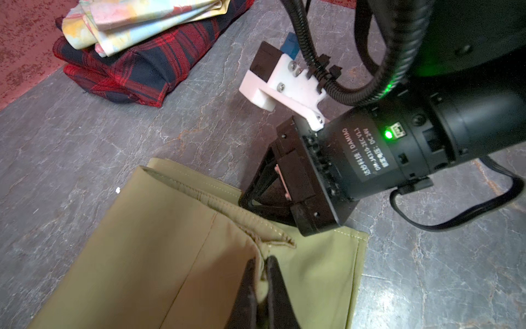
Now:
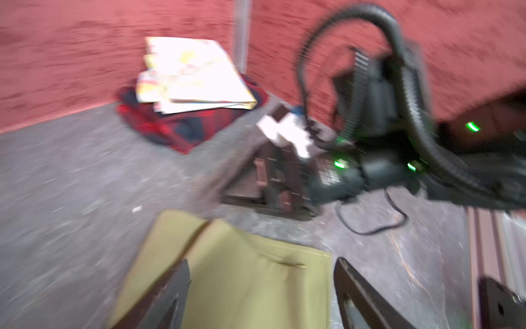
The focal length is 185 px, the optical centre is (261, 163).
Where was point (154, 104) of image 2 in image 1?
[95, 48]
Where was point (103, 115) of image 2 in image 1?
[56, 86]
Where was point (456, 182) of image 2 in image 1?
moved
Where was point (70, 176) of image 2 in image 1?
[38, 169]
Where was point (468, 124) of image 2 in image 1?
moved
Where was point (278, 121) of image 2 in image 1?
moved
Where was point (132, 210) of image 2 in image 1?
[115, 192]
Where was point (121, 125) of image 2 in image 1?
[79, 92]
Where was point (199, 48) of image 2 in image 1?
out of view
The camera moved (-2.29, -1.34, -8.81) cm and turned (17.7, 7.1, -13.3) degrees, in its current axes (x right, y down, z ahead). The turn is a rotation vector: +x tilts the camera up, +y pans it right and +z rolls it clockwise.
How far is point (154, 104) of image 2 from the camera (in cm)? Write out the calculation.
Match in image 1: (95, 48)
Lens distortion: small, but non-square pixels can throw off triangulation
Estimated depth ≈ 34.4 cm
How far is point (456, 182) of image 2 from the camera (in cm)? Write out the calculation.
Match in image 1: it moved, so can't triangulate
Estimated depth ≈ 12.5 cm
